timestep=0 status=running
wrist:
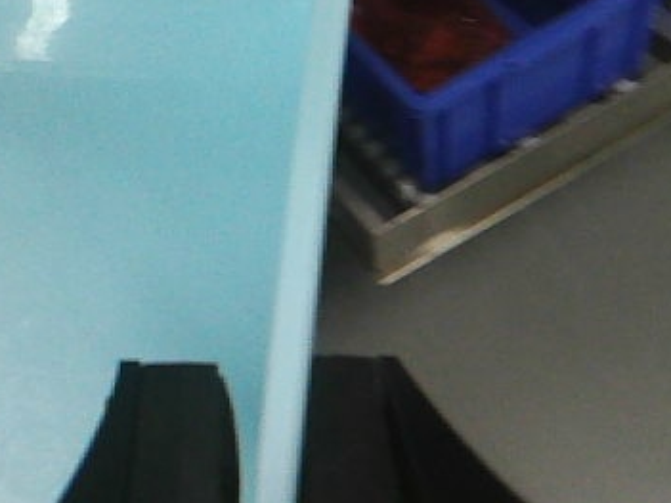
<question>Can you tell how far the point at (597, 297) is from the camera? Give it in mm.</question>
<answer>Approx. 1063 mm</answer>
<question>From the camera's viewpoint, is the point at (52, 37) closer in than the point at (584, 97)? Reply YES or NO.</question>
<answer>YES</answer>
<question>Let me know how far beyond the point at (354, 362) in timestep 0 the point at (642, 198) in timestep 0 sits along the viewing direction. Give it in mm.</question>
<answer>Approx. 981 mm</answer>
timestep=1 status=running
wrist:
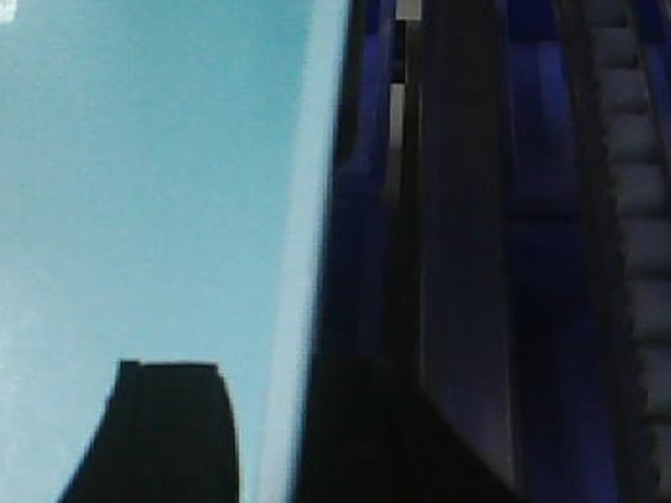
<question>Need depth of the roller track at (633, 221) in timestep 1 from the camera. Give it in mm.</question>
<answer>Approx. 464 mm</answer>
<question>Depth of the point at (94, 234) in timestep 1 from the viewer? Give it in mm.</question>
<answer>Approx. 201 mm</answer>
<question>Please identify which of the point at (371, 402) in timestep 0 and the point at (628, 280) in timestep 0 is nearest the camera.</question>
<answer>The point at (371, 402) in timestep 0</answer>
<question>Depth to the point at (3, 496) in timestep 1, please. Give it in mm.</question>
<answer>Approx. 186 mm</answer>
